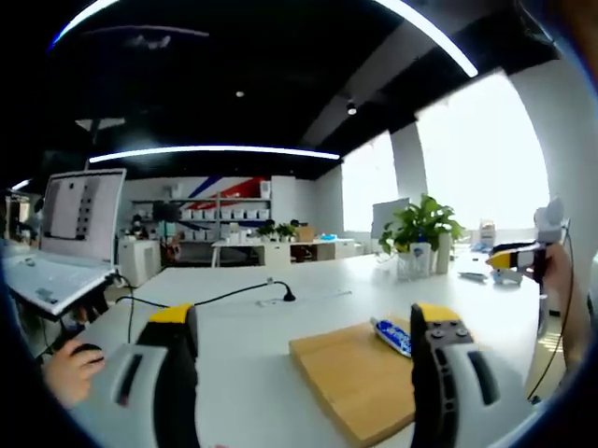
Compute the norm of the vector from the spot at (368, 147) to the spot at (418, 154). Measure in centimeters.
131.7 centimeters
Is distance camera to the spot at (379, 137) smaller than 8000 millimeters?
yes
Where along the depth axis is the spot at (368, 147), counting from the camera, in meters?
3.602 meters
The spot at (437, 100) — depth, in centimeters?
187.1 centimeters
